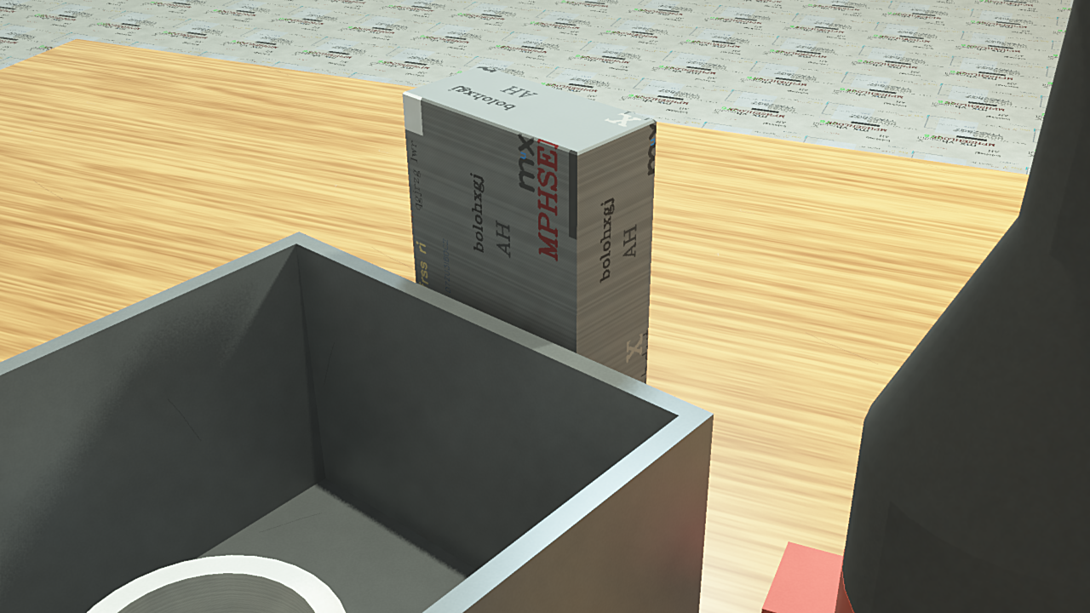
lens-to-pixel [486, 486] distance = 457 mm.
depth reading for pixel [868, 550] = 247 mm.
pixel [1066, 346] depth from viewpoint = 210 mm.
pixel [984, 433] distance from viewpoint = 219 mm.
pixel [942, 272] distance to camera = 705 mm.
